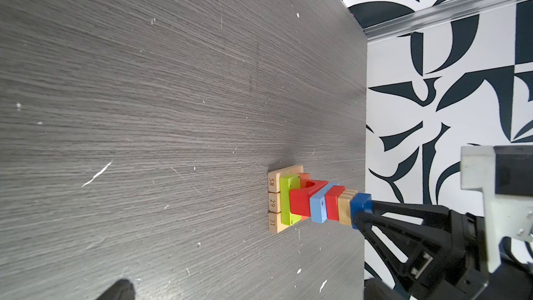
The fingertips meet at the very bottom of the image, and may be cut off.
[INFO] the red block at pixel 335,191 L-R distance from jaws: right 10.9 cm
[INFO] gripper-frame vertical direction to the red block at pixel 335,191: down
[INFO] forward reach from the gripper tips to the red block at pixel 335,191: 17.4 cm
